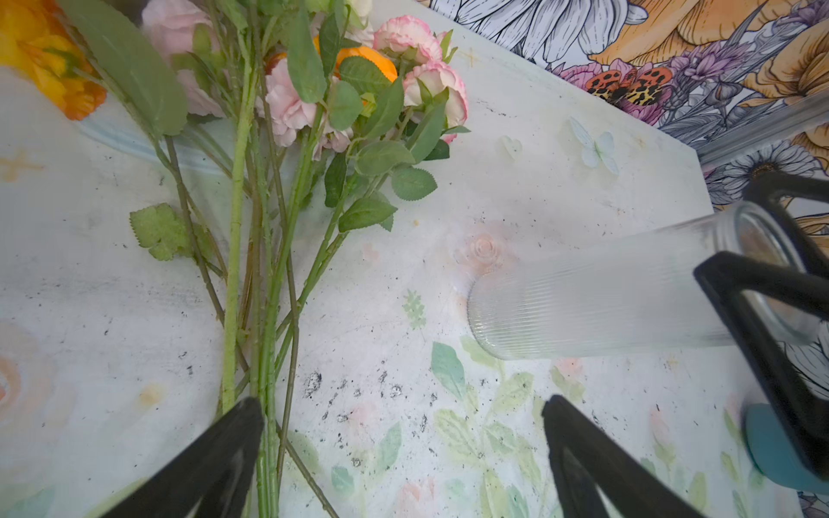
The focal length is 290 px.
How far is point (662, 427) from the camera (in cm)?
36.5
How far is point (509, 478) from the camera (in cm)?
27.0
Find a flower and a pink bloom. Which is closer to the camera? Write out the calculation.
Flower: at (76, 98), depth ~ 21.0 cm
Pink bloom: at (404, 33), depth ~ 29.6 cm
Compare the depths: 21.0 < 29.6
Closer: flower
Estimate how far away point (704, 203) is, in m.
0.58
